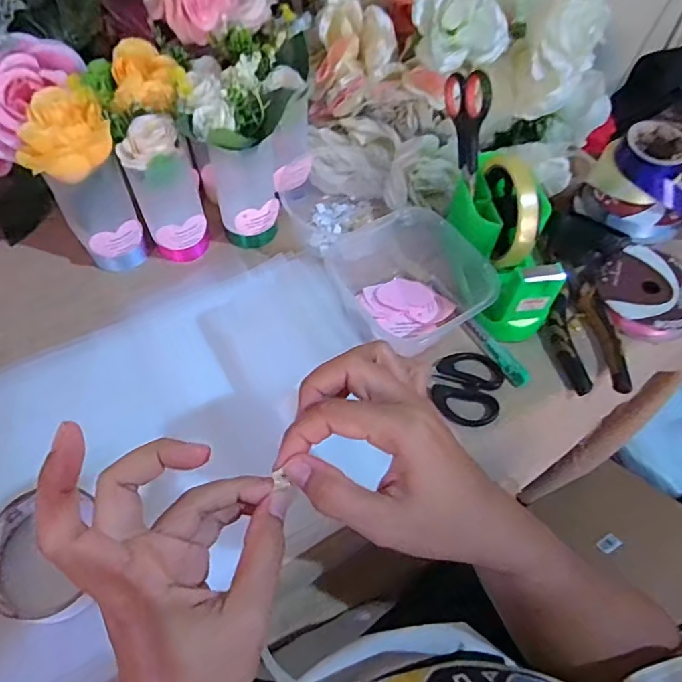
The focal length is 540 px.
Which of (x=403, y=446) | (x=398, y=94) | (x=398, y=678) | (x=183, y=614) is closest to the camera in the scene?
(x=183, y=614)

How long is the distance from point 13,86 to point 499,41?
1.302ft

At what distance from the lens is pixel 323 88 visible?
1.755 ft

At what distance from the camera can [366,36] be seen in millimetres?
510

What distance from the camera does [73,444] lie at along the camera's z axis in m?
0.198

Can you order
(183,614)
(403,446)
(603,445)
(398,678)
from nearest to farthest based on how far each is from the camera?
1. (183,614)
2. (403,446)
3. (398,678)
4. (603,445)

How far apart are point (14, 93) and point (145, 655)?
39.8 centimetres

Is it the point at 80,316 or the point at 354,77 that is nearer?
the point at 80,316

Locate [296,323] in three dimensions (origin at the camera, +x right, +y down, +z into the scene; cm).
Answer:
(-3.9, -1.5, 46.3)

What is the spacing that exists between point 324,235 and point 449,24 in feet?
0.708

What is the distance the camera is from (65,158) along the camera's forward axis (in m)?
0.390

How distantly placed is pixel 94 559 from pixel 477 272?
34.9 cm

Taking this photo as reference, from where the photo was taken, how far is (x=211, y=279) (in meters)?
0.491

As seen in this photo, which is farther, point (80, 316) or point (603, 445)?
point (603, 445)

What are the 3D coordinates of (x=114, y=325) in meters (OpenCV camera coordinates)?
(-0.195, -0.013, 0.462)

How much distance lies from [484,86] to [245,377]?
29.0cm

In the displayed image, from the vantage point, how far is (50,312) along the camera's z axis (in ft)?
1.535

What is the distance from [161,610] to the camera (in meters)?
0.207

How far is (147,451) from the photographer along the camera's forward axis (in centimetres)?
24.2

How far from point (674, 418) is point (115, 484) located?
104.3 centimetres

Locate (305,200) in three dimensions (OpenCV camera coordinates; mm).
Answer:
(-35, -139, 535)

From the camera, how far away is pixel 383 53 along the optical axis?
0.509m

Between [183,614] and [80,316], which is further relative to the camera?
[80,316]
